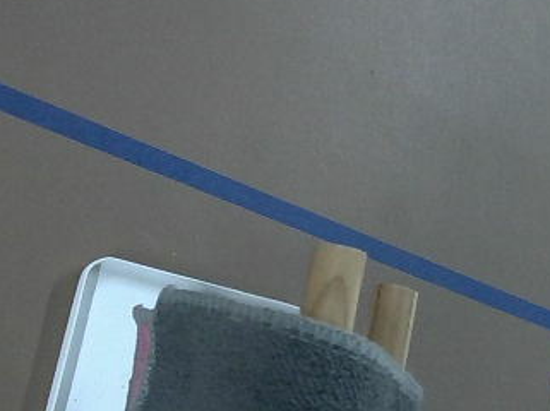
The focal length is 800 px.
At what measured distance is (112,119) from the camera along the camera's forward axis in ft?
1.066

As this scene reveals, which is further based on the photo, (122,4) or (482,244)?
(482,244)

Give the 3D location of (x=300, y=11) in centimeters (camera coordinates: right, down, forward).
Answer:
(1.2, -8.9, 37.4)

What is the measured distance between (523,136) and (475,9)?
0.234 feet

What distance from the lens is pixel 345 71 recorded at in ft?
1.252

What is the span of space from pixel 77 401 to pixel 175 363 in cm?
10.0

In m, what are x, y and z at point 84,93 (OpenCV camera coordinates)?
(-0.076, -0.044, 0.321)

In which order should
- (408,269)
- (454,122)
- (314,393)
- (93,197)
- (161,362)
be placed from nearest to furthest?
(314,393) < (161,362) < (93,197) < (408,269) < (454,122)

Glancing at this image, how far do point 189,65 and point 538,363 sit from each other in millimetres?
238

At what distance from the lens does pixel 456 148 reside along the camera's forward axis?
0.408 m

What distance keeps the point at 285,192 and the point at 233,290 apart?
52 millimetres

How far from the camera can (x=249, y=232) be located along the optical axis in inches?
13.65

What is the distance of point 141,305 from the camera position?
1.034 ft

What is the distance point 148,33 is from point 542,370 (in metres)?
0.263

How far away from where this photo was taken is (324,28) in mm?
380

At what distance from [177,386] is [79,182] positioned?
12.6 centimetres

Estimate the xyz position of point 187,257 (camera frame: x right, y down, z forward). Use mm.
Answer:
(-36, 22, 332)

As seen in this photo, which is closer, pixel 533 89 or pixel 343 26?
pixel 343 26

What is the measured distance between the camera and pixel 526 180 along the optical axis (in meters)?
0.428

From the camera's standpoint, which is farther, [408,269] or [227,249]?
[408,269]

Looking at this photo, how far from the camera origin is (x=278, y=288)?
1.148ft

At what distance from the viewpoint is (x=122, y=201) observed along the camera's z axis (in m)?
0.322

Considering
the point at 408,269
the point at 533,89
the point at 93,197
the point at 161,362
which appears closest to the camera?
the point at 161,362
